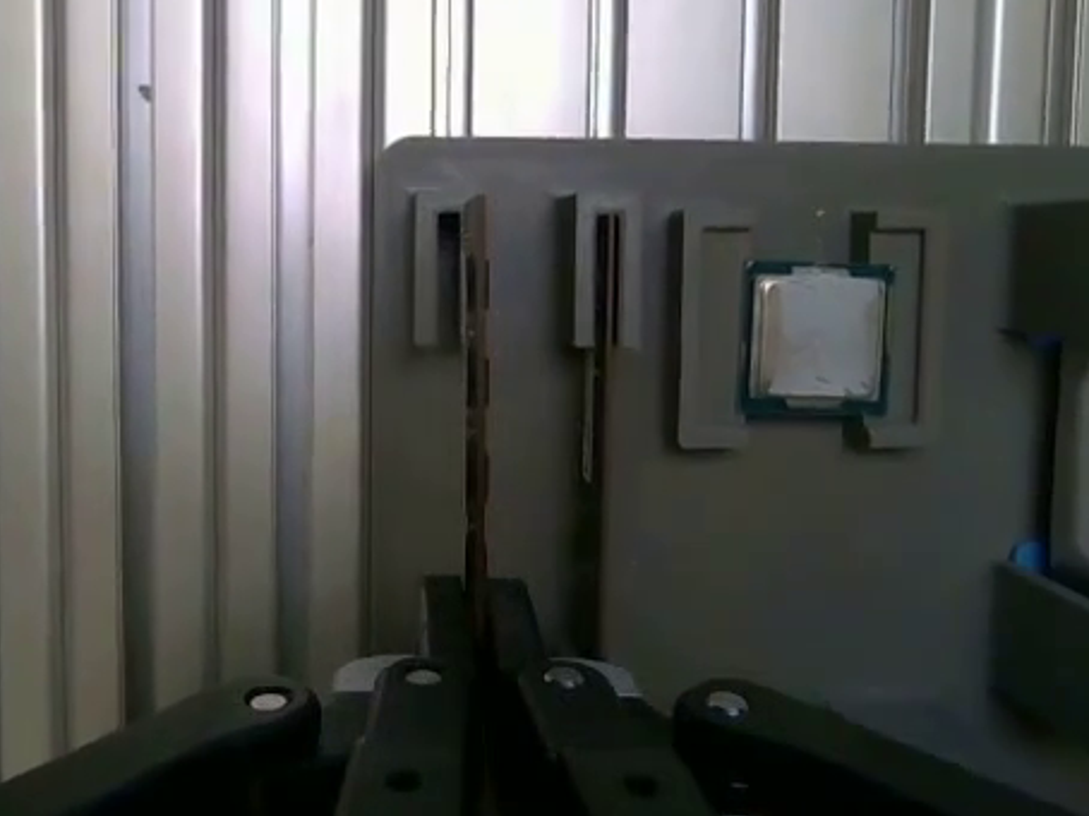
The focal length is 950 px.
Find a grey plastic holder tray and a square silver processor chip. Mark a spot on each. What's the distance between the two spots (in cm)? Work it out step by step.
Grey plastic holder tray: pixel (811, 555), depth ≈ 23.9 cm
Square silver processor chip: pixel (816, 339), depth ≈ 22.4 cm
Difference in the image plane ≈ 5.6 cm
Depth difference = 23.9 - 22.4 = 1.5 cm
Straight-line distance = √(difference in the image plane² + depth difference²) = √(5.6² + 1.5²) = 5.8 cm
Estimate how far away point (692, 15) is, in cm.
23.8
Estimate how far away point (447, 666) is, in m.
0.119
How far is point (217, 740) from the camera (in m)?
0.097
